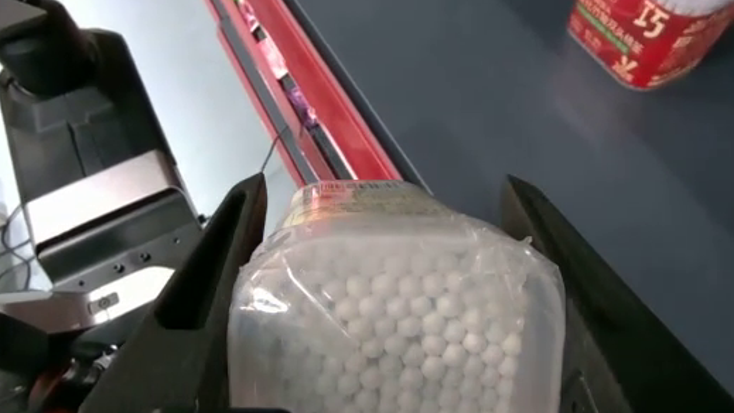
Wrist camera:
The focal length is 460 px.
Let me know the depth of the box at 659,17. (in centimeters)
26.6 cm

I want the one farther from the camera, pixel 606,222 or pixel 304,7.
pixel 304,7

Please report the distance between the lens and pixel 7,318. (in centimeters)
29.1 cm

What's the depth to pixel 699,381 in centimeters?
7.1 cm

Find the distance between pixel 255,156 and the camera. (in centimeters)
142.1 cm

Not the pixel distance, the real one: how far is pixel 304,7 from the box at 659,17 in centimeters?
25.1 cm

